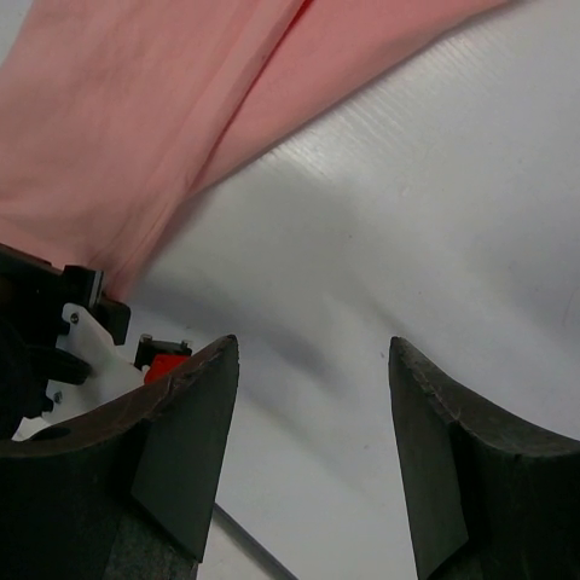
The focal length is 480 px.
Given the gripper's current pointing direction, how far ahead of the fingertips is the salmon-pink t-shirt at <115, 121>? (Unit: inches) 7.6in.
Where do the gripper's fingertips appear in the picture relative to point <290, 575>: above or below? The gripper's fingertips appear above point <290, 575> in the picture.
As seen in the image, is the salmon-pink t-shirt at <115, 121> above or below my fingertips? The salmon-pink t-shirt at <115, 121> appears above the fingertips in the image.
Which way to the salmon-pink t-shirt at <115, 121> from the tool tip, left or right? Should be left.
